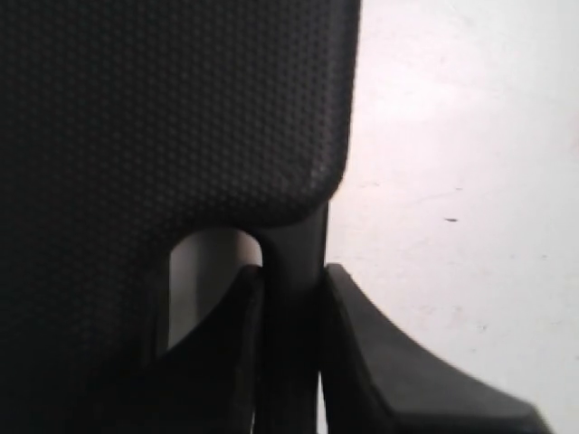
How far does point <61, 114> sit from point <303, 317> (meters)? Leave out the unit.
0.064
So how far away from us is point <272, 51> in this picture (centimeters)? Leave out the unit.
7.3
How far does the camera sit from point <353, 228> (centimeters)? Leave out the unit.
14.3
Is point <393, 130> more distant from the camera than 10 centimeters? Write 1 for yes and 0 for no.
1
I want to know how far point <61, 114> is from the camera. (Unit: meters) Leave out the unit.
0.073
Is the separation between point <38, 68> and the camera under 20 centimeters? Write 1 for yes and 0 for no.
1
